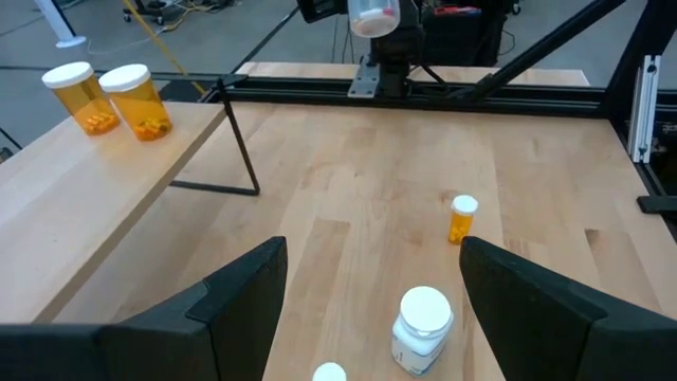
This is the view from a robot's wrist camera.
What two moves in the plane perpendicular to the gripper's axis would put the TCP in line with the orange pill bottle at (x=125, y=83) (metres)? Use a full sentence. The sideways and vertical offset from the gripper's axis to the orange pill bottle at (x=125, y=83) is 0.212 m left and 0.044 m up.
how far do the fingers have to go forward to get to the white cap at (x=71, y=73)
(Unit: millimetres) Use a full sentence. Along the gripper's pointing direction, the white cap at (x=71, y=73) lies ahead of the fingertips by 265 mm.
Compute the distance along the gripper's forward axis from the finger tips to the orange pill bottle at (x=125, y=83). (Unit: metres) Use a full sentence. Moving straight along its axis, the tool tip reaches the level of the orange pill bottle at (x=125, y=83) after 0.235 m.
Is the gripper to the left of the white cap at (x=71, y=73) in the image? Nope
